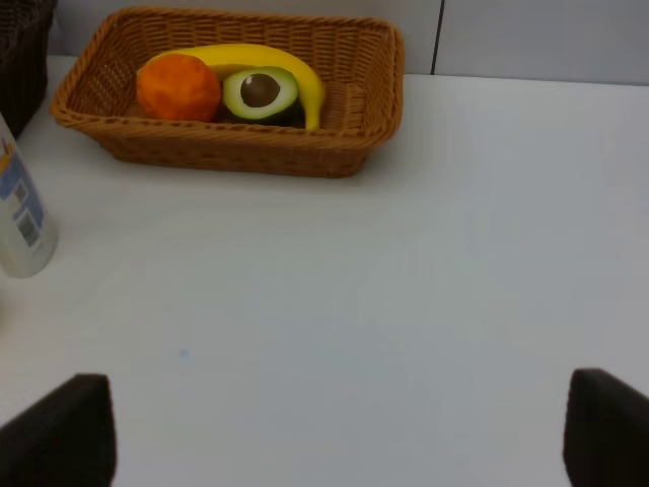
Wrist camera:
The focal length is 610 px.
the orange-tan basket near (355, 122) vs the white bottle near (21, 219), which is further away
=> The orange-tan basket.
Which is further into the scene, pixel (371, 101) or pixel (188, 417)?
=> Pixel (371, 101).
Between pixel (635, 347) and pixel (501, 312), how far is it?
=> Roughly 9.3 cm.
the depth at pixel (614, 451)?
=> Roughly 10.3 cm.
Q: distance between the orange-tan basket near (355, 122) and the white bottle near (21, 219)?
=> Roughly 31.8 cm.
closer one? pixel (482, 119) / pixel (501, 312)
=> Pixel (501, 312).
